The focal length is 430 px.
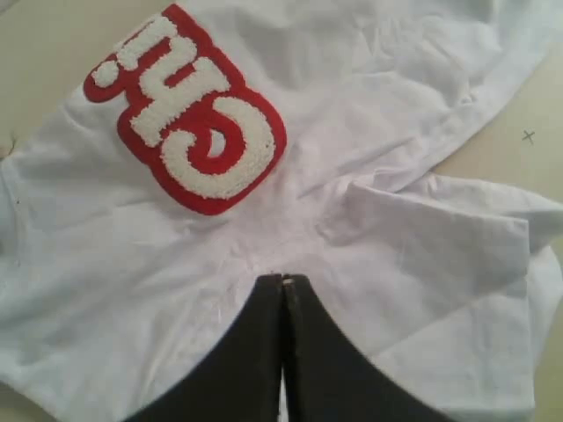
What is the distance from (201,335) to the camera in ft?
0.864

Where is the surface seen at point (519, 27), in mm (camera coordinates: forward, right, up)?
(299, 164, 112)

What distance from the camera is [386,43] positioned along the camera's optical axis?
0.950 feet

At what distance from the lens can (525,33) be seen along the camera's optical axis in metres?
0.298

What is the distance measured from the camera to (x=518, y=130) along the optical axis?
0.914 feet

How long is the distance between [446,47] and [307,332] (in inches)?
10.21

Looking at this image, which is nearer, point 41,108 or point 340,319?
point 340,319

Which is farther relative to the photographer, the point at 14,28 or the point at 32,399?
the point at 14,28

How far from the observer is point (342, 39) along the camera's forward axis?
288 mm

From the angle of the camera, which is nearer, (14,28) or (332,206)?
(332,206)

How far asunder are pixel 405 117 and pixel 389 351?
0.140m

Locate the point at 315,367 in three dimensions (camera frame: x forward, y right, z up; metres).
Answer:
(0.073, 0.006, -0.030)

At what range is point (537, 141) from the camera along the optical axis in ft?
0.912

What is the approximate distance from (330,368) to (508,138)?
25.3 centimetres

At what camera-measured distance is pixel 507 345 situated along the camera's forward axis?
0.244 m

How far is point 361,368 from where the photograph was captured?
2.89 inches

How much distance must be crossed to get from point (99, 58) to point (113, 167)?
0.332ft
